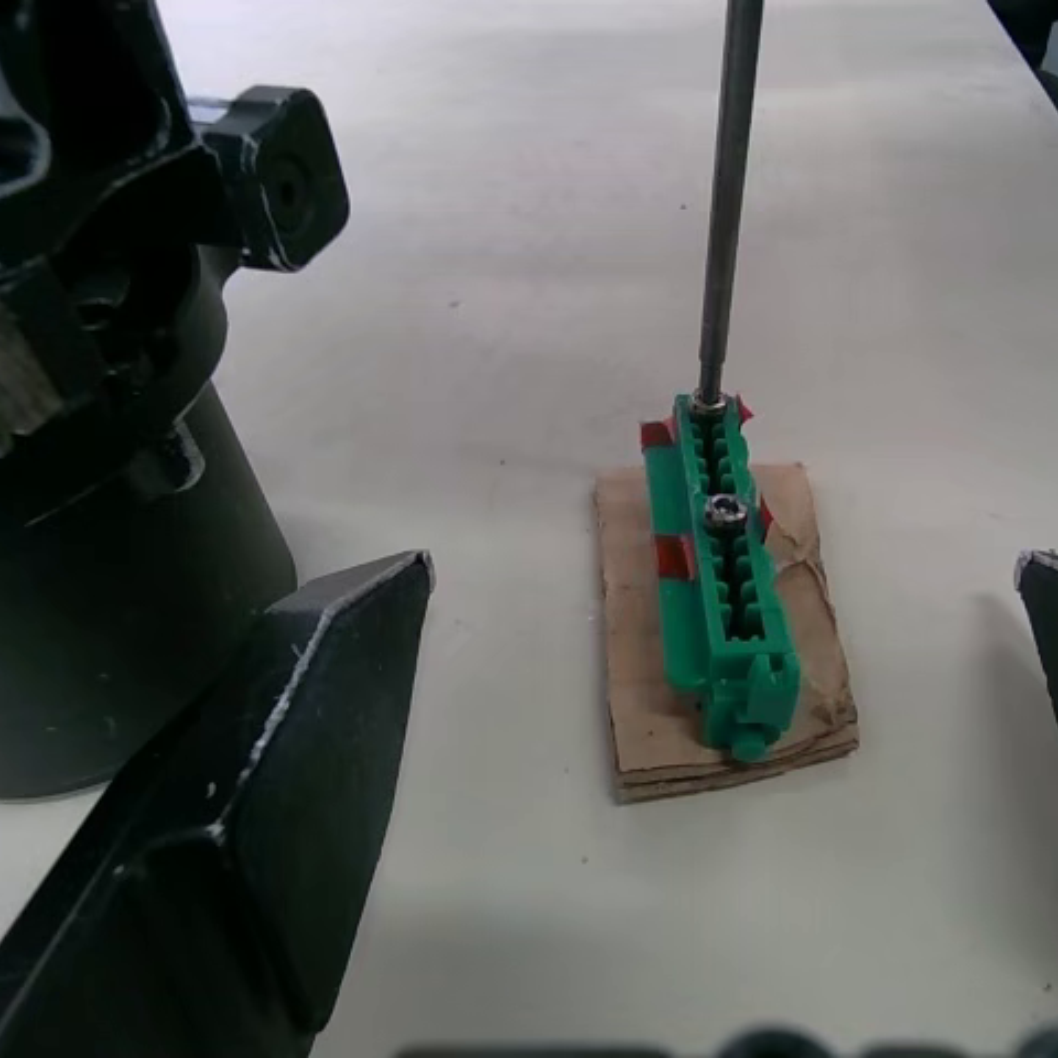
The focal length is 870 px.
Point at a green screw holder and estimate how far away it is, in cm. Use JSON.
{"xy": [730, 655], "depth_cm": 8.5}
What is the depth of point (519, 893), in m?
0.082
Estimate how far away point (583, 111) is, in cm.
21.9
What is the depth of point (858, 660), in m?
0.101
